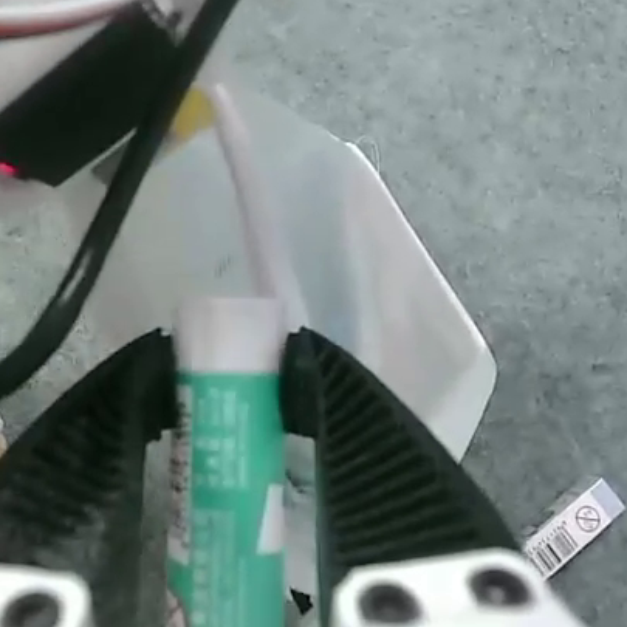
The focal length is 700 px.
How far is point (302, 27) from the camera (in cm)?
34.7
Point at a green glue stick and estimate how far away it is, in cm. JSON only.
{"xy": [228, 440], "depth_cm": 12.4}
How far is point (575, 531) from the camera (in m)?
0.277
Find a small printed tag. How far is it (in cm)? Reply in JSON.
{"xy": [585, 511], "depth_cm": 27.8}
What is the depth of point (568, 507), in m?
0.279
